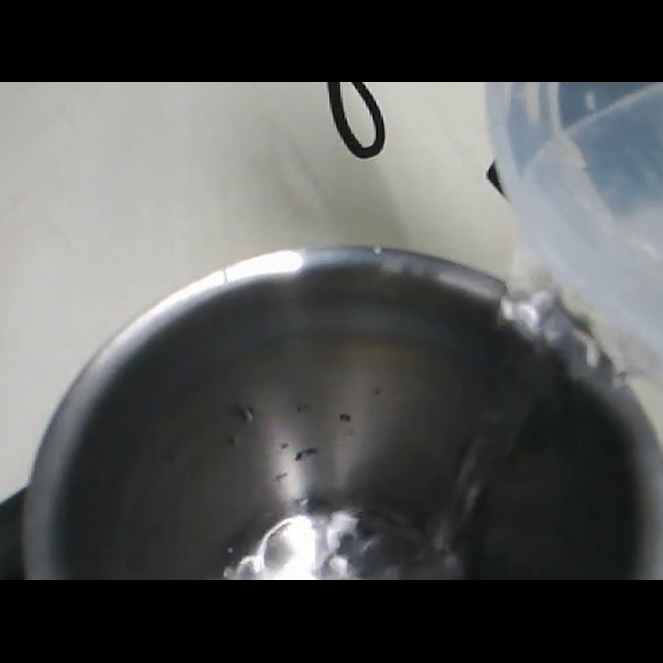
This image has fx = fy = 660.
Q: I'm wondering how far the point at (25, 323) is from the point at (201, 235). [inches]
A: around 2.8 in
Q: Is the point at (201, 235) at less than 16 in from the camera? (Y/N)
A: Y
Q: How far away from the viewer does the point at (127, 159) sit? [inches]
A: around 11.1 in
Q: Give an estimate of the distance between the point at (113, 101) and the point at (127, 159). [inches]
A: around 2.0 in
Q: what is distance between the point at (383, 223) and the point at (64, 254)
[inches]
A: around 4.8 in
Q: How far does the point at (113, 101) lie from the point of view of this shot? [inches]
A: around 12.4 in
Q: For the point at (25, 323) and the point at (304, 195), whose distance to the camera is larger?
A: the point at (304, 195)
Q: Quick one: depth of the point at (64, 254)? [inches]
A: around 9.4 in
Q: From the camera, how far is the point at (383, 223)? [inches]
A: around 10.5 in
